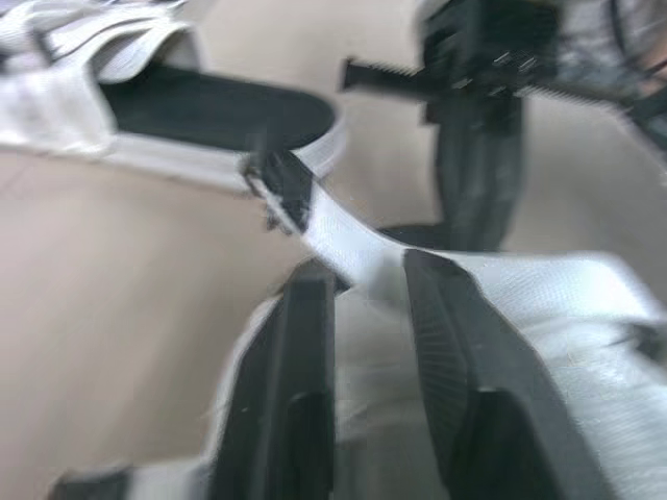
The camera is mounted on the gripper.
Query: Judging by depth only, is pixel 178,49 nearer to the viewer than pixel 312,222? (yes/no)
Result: no
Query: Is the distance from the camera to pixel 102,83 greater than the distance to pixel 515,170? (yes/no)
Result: yes
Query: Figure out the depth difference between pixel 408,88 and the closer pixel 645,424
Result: 0.108m
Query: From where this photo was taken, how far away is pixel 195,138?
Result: 0.203m
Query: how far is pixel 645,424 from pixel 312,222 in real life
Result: 0.073m
